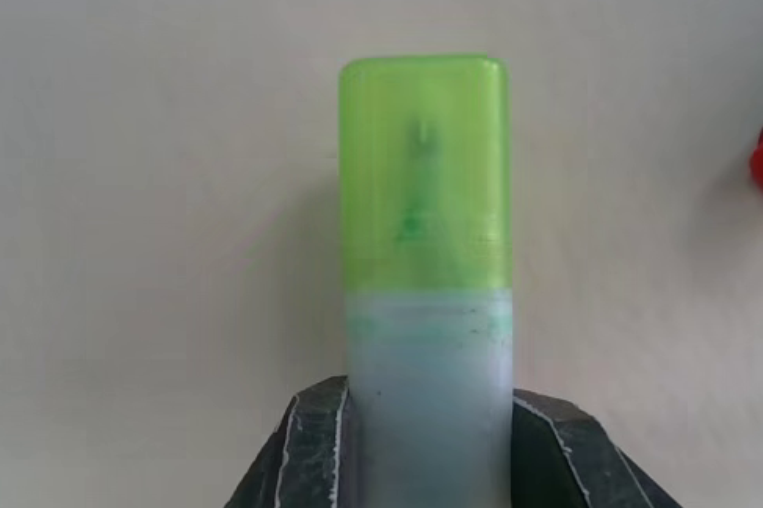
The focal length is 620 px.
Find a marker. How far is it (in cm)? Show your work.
Pixel: (423, 121)
Opposite edges: (350, 385), (511, 381)
Apparent size = √((511 - 350)² + (385 - 381)²) = 161 px
Physical size ≈ 2.3 cm
Depth = focal length · physical size / apparent size = 620 · 2.3 / 161 = 8.9 cm
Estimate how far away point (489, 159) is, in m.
0.089
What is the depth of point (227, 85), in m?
0.115
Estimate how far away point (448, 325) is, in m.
0.085
